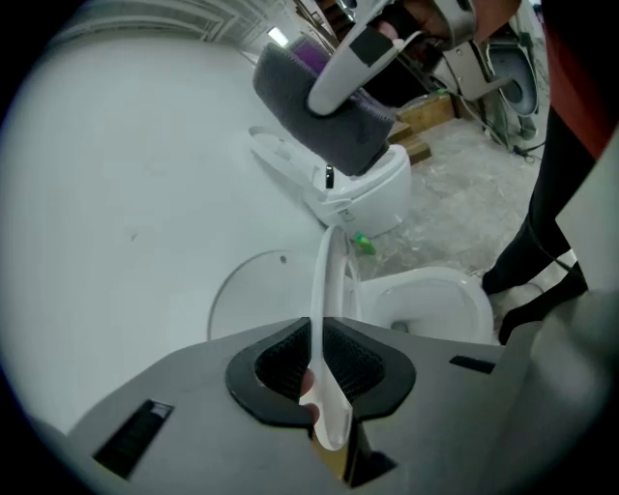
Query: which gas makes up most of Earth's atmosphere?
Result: Nitrogen
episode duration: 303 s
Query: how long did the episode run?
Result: The episode ran for 303 s.
Query: Could you estimate how far the lid seen at [247, 305] is from the camera?
Result: The depth is 22.3 centimetres.
Query: Which is at less depth: pixel [353, 200] or pixel [231, 221]?
Result: Pixel [231, 221], by the look of it.
Query: Tell me: pixel [445, 240] or pixel [233, 235], which is nearer the camera?
Result: Pixel [233, 235], by the look of it.
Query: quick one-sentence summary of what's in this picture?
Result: A fisheye wrist-camera view of a bathroom-like mockup with white toilets by a white wall, a second gripper-like device holding a dark grey padded item, and someone's dark-clad legs on the right.
Query: For my depth test, please say which of pixel [402, 348] and pixel [180, 262] is the farther object.
Result: It's pixel [180, 262].
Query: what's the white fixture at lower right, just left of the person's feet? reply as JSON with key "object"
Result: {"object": "toilet"}
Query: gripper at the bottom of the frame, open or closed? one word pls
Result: Closed
